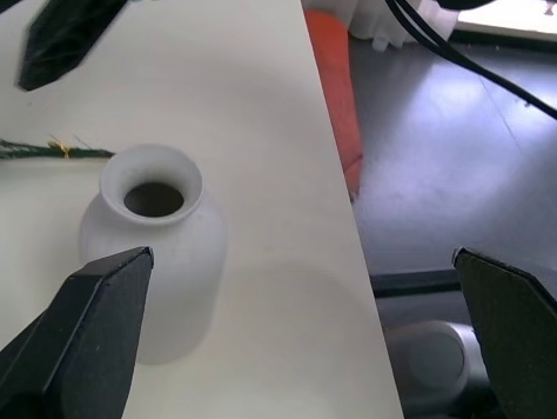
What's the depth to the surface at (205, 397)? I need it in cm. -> Around 28.6 cm.
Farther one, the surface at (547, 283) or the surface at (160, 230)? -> The surface at (160, 230) sits farther back.
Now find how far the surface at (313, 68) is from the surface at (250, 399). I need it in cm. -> 35.9 cm or so.
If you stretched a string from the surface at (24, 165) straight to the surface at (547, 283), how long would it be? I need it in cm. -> Around 37.7 cm, point to point.
